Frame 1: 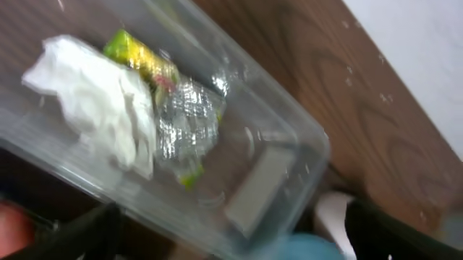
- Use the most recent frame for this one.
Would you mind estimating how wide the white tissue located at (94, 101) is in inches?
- approx. 3.1 inches
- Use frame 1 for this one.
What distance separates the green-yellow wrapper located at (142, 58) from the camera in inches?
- approx. 8.3 inches
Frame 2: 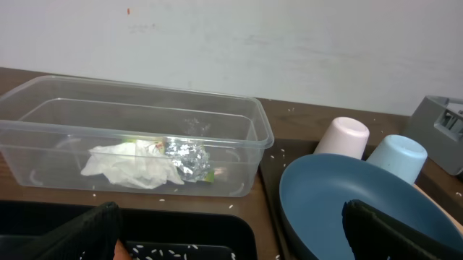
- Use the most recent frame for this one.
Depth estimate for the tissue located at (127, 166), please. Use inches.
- approx. 10.6 inches
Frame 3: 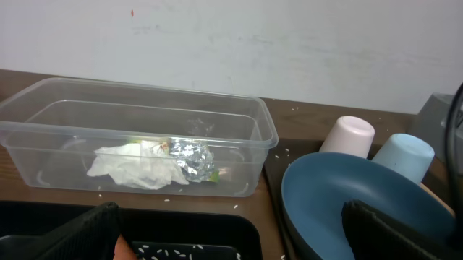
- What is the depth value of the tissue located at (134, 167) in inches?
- approx. 10.7 inches
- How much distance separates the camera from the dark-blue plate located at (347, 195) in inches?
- approx. 13.2 inches
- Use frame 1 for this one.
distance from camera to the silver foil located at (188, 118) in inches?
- approx. 9.3 inches
